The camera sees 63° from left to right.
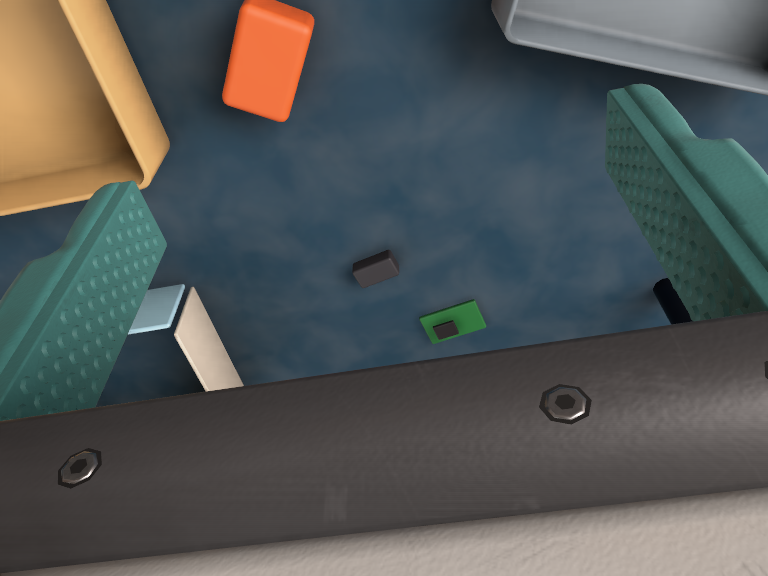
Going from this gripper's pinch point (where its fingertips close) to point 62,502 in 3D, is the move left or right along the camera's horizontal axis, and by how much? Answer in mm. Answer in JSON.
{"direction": "left", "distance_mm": 29}

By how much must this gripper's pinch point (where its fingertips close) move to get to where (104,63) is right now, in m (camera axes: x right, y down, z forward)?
(-0.147, -0.094, 0.187)

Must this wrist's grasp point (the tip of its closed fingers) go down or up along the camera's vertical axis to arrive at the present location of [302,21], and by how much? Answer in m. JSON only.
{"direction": "up", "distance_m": 0.118}

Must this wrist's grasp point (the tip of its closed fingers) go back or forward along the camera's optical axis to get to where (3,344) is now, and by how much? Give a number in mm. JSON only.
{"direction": "back", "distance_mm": 43}

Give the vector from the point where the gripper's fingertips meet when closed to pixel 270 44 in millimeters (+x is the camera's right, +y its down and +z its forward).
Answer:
(-59, -106, 192)

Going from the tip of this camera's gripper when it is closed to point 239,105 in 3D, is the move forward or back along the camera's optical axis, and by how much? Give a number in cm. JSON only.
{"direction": "forward", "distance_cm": 21.4}

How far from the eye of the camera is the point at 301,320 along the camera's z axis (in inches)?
20.11

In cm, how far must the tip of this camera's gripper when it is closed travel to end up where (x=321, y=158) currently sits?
27.8

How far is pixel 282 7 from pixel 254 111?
0.059 meters

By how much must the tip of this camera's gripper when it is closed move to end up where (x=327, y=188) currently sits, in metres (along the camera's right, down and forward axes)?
(-0.036, -0.042, 0.283)

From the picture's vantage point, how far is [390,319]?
512 millimetres

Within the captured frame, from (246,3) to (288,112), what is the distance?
6.3 cm

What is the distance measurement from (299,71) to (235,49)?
3.6cm

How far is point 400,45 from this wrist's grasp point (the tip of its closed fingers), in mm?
252

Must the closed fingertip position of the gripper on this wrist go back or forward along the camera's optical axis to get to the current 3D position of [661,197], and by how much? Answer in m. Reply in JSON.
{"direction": "back", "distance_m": 0.039}

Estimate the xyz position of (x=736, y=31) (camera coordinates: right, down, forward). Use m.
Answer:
(0.208, -0.151, 0.368)

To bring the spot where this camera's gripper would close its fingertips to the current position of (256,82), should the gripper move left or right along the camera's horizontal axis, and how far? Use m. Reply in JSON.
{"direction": "left", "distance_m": 0.069}

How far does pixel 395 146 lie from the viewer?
414mm

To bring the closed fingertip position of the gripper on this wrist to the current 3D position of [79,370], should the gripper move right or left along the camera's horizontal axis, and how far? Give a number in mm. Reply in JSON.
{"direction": "left", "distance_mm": 54}

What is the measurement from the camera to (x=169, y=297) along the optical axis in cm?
46.9
